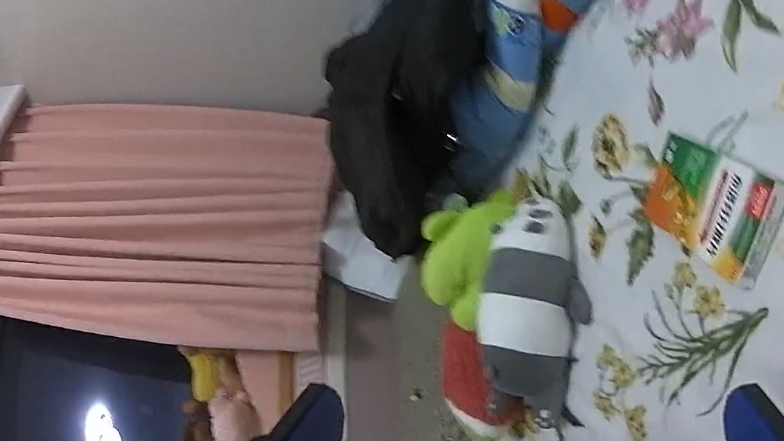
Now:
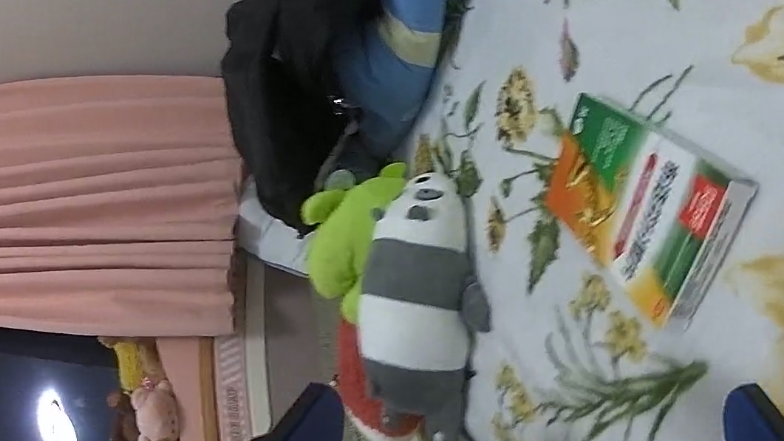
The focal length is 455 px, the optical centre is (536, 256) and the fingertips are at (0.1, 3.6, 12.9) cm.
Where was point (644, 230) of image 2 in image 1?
[721, 221]
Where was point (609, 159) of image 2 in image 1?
[693, 177]
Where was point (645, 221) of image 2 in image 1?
[721, 215]
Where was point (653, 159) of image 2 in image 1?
[725, 174]
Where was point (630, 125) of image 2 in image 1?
[708, 153]
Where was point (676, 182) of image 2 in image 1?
[741, 188]
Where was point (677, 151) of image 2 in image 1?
[740, 167]
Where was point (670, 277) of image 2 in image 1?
[740, 249]
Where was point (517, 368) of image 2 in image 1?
[617, 346]
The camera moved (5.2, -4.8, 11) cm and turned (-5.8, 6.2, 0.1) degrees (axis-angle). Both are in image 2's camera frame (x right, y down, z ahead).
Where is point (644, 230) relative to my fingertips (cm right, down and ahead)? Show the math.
Same point in image 1: (721, 221)
Lens distortion: small
Corrected for the turn = (721, 221) rotated by (5.8, -6.2, -0.1) degrees = (668, 176)
Parallax in y = 176 - 230 = -54 px
Pixels from centre = 176 - 256 = -80 px
Depth = (focal length × move down - pixels from centre × move ahead) / parallax = (455 × (-4.8) - (-80) × 11) / (-54) = (-2184 - (-880)) / (-54) = -1304 / (-54) = 24.1 cm
Right of the camera = (x - centre x) × depth / focal length = (644 - 536) × 24.1 / 455 = 5.7 cm
Down from the camera = (y - centre y) × depth / focal length = (230 - 256) × 24.1 / 455 = -1.4 cm
From the fingertips = (right, down, depth) - fingertips = (5.7, -1.4, 24.1) - (0.1, 3.6, 12.9) = (5.6, -5.0, 11.2) cm
Between the fingers? no
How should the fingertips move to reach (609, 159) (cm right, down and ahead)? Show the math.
Same point in image 1: (693, 177)
Lens distortion: too large to triangulate
Estimated depth ≈ 26.0 cm
Right of the camera ≈ 4.3 cm
Down from the camera ≈ -5.7 cm
From the fingertips = (right, down, depth) - fingertips = (4.3, -5.7, 26.0) - (0.1, 3.6, 12.9) = (4.2, -9.3, 13.1) cm
Between the fingers? no
